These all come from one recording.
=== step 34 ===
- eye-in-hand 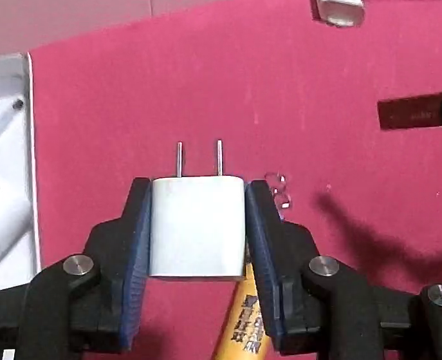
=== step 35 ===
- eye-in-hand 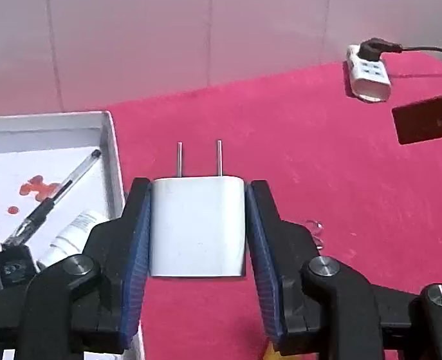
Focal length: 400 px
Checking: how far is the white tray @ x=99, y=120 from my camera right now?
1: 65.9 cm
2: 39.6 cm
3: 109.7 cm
2
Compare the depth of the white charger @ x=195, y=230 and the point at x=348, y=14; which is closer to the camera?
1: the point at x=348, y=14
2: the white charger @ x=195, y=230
2
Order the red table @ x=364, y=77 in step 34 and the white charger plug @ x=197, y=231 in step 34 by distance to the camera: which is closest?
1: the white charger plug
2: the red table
1
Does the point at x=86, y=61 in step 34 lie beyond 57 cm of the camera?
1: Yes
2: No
2
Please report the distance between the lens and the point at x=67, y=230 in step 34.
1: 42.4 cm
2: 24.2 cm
2
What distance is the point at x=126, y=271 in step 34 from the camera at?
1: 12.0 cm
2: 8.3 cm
2
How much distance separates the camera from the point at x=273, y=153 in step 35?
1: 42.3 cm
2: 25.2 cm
1
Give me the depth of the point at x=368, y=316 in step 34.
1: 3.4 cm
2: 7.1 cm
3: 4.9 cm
2
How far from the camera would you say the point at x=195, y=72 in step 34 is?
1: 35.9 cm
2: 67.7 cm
1
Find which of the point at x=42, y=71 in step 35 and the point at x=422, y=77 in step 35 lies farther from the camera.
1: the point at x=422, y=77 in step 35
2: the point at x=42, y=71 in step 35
1
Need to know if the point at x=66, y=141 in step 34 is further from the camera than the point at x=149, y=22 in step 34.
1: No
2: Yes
1
